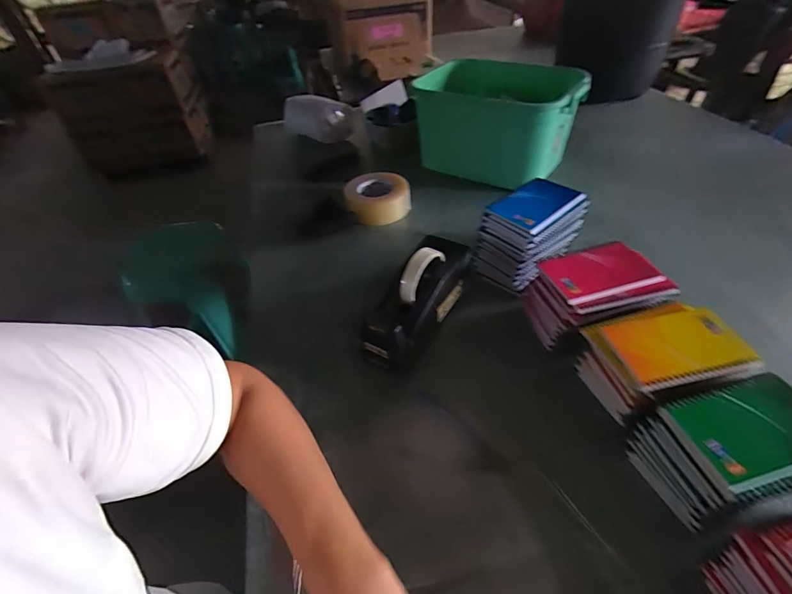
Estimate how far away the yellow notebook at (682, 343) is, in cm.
42.6
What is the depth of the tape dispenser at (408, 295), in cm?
54.4
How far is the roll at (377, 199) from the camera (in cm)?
80.2
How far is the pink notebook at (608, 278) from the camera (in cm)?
50.5
